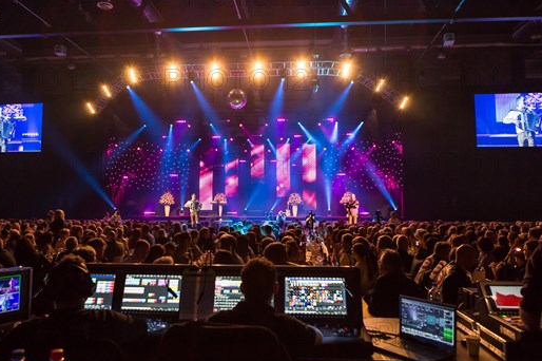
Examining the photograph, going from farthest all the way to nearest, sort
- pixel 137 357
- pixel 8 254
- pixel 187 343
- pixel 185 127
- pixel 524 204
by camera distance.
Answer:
pixel 185 127 > pixel 524 204 > pixel 8 254 > pixel 137 357 > pixel 187 343

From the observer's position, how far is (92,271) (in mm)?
3043

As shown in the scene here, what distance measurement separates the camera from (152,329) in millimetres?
2656

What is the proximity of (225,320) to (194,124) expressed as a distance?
19131 millimetres

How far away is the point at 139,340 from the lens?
2229 mm

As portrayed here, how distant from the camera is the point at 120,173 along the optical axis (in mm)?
19249

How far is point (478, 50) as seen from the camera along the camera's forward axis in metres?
15.8

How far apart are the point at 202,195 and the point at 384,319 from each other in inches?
778

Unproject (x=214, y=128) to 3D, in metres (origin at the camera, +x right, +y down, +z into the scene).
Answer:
(-2.71, -2.50, 21.18)

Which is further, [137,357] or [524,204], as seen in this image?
[524,204]

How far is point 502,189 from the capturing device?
15.9 metres

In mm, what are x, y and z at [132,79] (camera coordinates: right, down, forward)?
(-4023, -2916, 12830)

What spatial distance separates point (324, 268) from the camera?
2.92 metres

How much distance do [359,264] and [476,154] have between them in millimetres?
13059

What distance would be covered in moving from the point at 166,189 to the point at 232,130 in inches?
170

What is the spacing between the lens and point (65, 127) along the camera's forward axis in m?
17.6

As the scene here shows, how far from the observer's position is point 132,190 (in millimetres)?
20479

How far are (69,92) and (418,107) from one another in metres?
13.9

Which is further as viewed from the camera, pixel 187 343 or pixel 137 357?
pixel 137 357

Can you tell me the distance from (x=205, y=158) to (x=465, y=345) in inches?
808

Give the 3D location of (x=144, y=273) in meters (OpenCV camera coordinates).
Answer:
(-0.88, 0.65, 3.04)

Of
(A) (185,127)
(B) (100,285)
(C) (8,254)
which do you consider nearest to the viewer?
(B) (100,285)
